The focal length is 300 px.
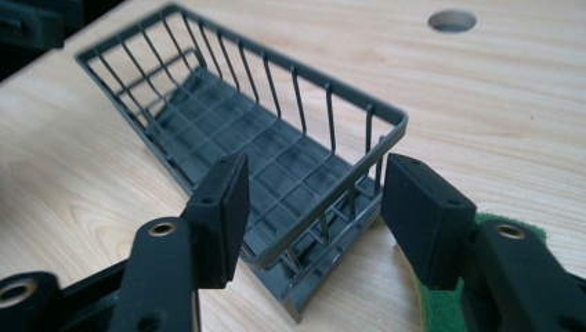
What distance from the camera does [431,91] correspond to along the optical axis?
10.90 inches

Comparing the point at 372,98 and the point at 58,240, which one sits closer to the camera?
the point at 372,98

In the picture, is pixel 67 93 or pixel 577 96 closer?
pixel 577 96

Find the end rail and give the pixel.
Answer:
[325, 228]

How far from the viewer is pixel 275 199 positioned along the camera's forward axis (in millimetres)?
210

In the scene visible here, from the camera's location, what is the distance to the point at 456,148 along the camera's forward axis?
236mm

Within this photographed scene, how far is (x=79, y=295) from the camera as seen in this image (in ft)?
0.202

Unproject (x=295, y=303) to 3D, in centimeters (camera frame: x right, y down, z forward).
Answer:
(0.1, 8.0, 17.4)

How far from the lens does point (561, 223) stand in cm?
18.9

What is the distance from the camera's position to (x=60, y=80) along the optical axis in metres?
0.423

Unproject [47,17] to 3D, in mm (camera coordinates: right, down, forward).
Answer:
(-159, -96, 193)

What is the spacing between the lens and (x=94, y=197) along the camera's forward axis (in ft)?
0.908

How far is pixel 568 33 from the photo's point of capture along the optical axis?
0.949ft

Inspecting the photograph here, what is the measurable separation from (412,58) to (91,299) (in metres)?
0.330

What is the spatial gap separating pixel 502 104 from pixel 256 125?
0.210 metres

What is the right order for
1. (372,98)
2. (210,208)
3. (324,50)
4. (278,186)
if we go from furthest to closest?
(324,50) > (278,186) > (372,98) > (210,208)

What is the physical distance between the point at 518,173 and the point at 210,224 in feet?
0.758

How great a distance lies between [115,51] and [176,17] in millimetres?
107
